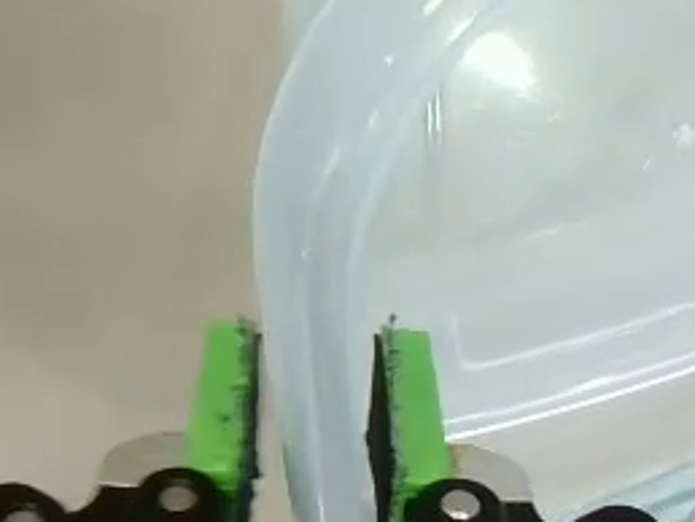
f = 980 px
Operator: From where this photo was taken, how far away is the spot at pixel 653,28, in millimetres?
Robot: 195 mm.
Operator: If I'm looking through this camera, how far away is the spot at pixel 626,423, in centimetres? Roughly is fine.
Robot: 26 cm.
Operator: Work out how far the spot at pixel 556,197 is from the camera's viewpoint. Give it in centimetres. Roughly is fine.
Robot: 21 cm.
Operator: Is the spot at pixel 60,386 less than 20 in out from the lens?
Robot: Yes.
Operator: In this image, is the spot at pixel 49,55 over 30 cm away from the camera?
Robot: No.
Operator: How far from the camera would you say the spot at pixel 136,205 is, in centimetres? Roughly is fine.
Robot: 20 cm.
